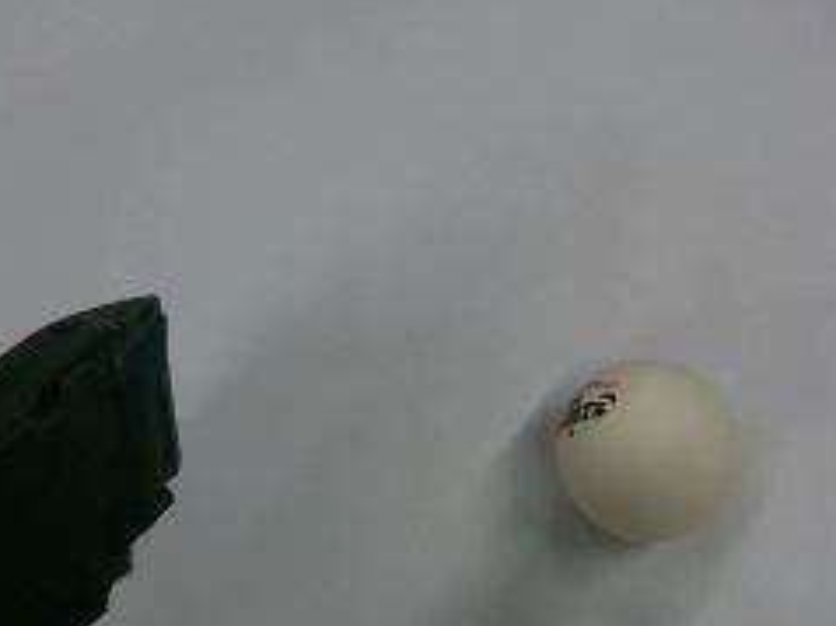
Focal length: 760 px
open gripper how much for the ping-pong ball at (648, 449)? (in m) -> 0.040 metres.
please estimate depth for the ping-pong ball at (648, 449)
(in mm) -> 154 millimetres.
